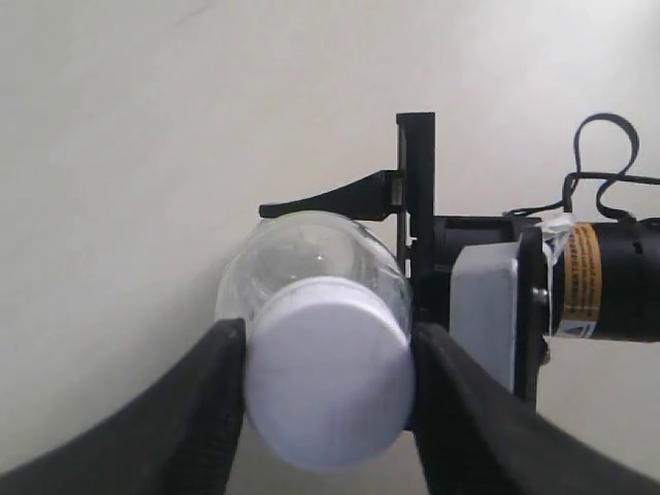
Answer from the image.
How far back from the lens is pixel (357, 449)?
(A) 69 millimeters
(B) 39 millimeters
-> (A) 69 millimeters
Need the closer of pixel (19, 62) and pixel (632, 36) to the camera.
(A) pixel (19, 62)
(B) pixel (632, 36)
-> (A) pixel (19, 62)
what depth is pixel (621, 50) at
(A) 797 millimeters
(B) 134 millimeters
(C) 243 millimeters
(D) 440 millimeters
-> (D) 440 millimeters
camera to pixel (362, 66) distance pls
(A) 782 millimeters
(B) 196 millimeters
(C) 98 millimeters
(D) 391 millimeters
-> (D) 391 millimeters
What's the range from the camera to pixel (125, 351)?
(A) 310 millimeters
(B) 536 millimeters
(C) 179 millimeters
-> (A) 310 millimeters
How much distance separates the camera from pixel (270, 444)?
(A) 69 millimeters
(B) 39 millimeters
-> (A) 69 millimeters
